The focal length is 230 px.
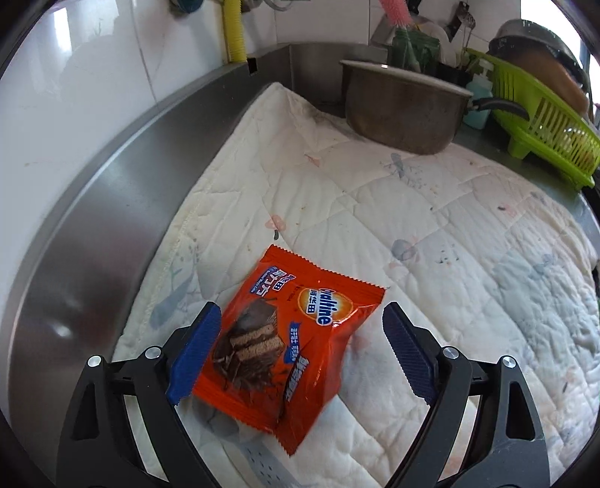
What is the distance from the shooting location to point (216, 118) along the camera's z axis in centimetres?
15.2

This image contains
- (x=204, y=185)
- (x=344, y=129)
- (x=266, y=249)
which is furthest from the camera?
(x=344, y=129)

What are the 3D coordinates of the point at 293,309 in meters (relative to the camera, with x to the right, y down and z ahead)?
(-0.005, 0.035, 0.120)

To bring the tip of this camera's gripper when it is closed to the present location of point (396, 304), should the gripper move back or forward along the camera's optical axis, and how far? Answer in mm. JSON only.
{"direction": "back", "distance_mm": 24}

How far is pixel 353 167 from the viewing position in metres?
0.232

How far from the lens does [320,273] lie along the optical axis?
148 millimetres

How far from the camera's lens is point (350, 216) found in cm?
19.3

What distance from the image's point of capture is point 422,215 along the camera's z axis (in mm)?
190

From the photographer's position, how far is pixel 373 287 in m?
0.135

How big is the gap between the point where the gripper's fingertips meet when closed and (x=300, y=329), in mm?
21

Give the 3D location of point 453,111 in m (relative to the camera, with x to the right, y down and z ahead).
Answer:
(0.183, -0.158, 0.200)

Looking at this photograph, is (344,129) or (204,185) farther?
(344,129)

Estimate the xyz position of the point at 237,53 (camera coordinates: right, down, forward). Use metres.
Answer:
(-0.067, -0.196, 0.172)

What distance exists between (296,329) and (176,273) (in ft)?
0.251

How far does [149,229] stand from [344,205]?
0.508ft

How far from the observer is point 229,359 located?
107 mm

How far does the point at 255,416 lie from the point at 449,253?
18.1cm

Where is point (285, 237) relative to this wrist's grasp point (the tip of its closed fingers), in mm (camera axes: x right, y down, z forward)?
(-13, -39, 52)

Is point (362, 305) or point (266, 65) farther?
point (266, 65)

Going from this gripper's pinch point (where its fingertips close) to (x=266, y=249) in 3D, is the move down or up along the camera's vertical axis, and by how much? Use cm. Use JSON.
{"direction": "up", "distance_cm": 3.0}

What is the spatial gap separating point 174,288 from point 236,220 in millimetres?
75

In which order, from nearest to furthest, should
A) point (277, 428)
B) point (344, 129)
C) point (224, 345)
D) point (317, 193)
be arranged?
1. point (277, 428)
2. point (224, 345)
3. point (317, 193)
4. point (344, 129)

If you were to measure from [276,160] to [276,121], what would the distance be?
0.056 meters

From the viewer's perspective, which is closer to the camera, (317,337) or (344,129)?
(317,337)

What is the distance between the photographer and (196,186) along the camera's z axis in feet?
0.467

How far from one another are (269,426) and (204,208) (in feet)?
0.462

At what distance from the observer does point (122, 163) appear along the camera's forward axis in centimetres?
8.0
